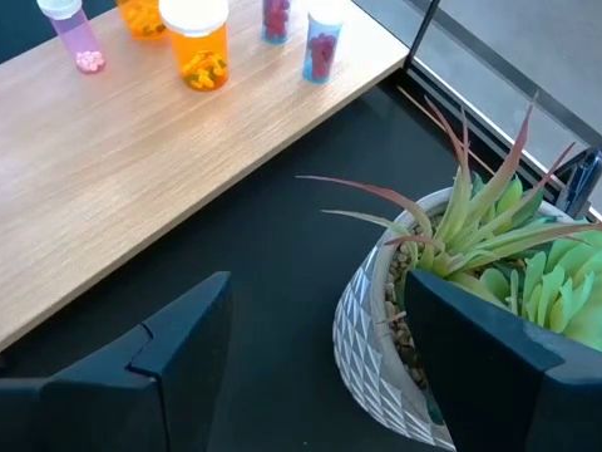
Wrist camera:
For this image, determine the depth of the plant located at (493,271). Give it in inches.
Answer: I'd estimate 6.7 in.
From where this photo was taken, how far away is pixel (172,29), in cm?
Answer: The camera is 26.5 cm from pixel (172,29).
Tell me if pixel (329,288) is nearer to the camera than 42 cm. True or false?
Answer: True.
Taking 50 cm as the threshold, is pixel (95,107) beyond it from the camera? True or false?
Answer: False.
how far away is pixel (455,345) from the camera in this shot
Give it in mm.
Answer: Around 82 mm.
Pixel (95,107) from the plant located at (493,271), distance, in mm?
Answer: Just about 295 mm.
